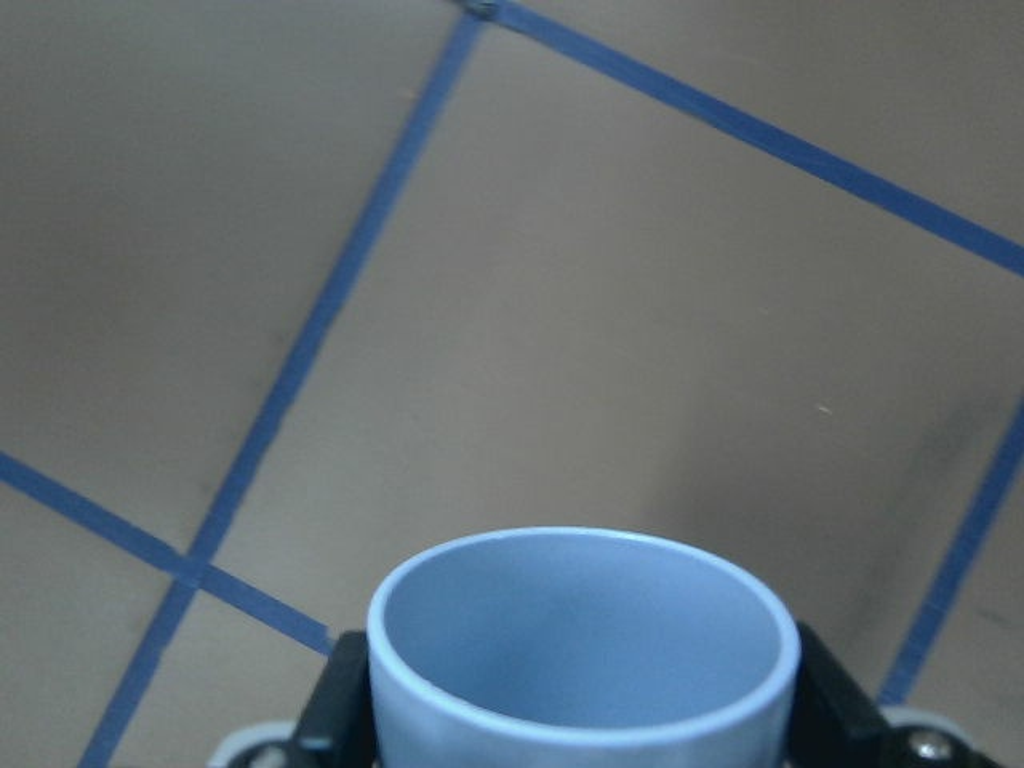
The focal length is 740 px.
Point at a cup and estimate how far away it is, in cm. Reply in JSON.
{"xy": [532, 647], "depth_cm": 16.6}
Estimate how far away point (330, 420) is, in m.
0.28
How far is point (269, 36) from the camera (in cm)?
28.1
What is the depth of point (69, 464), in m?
0.28
